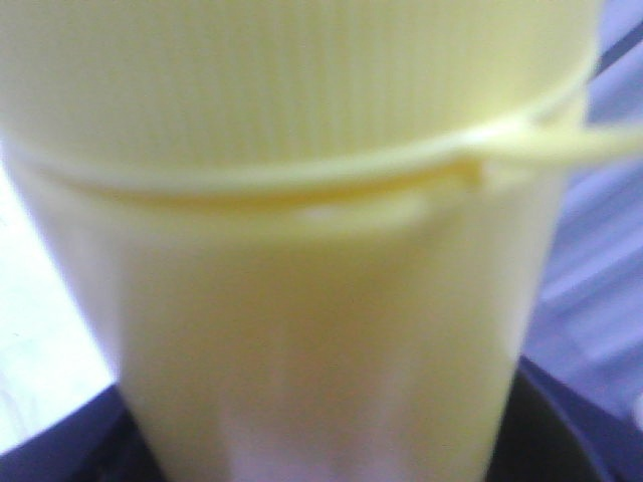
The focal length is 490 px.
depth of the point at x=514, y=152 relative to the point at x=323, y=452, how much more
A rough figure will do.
7 cm.
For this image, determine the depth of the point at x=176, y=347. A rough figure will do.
6 cm.
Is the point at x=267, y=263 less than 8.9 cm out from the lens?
Yes.
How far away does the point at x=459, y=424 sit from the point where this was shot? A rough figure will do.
7 cm.
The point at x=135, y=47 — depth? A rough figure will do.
7 cm.
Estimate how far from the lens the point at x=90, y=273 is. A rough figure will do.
8 cm.
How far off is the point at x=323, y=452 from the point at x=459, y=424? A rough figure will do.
2 cm.
